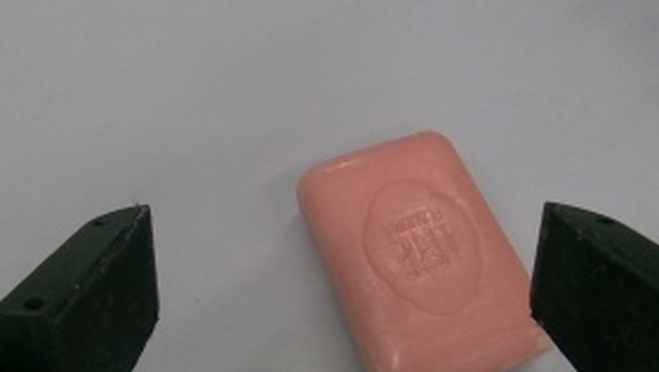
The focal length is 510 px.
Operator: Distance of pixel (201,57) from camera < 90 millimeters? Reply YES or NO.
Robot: NO
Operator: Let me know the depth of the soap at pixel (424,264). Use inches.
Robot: about 5.8 inches
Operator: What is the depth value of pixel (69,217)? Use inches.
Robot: about 7.1 inches
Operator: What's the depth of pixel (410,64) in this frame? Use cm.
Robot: about 21.7 centimeters
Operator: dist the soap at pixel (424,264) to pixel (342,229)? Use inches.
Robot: about 1.0 inches
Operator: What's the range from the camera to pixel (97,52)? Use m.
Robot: about 0.217 meters
